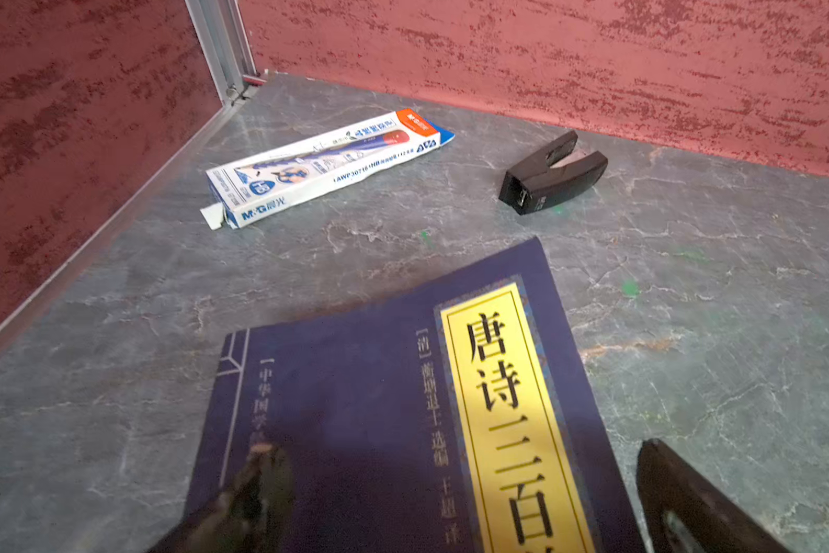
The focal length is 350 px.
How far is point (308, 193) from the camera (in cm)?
26.6
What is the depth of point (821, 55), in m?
0.357
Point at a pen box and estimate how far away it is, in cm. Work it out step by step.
Pixel: (324, 170)
Endpoints: (218, 200), (443, 129)
Size in the image = sqrt((443 - 218)**2 + (200 - 129)**2) = 236 px
True size ~ 18.7 cm
Distance from the camera = focal length * true size / size in the image = 350 * 18.7 / 236 = 27.7 cm
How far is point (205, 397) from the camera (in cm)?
17.8
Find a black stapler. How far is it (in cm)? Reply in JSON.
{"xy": [553, 176], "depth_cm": 29.1}
